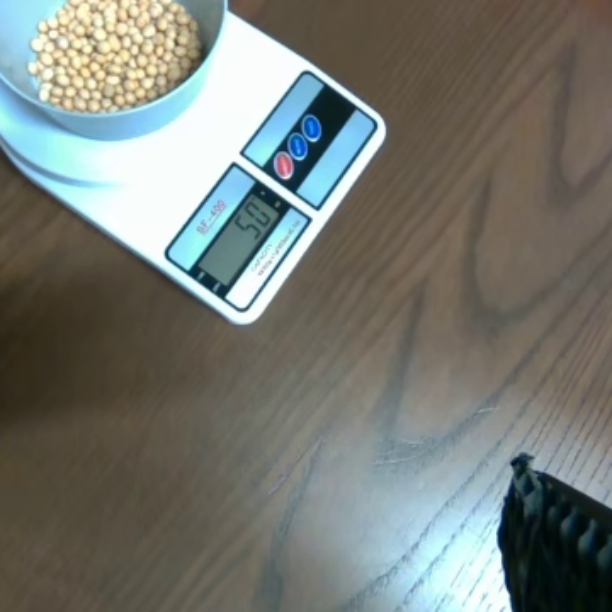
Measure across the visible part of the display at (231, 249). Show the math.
True size ≈ 5.3 cm
Edges: (211, 276), (268, 202)
Size in the image = sqrt((268 - 211)^2 + (276 - 202)^2) = 93 px
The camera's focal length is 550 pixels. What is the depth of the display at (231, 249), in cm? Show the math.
Distance = focal length * true size / size in the image = 550 * 5.3 / 93 = 31.3 cm
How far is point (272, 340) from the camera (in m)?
0.312
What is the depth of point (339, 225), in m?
0.328
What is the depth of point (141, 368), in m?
0.307
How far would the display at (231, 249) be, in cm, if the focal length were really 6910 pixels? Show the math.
Distance = focal length * true size / size in the image = 6910 * 5.3 / 93 = 393.8 cm
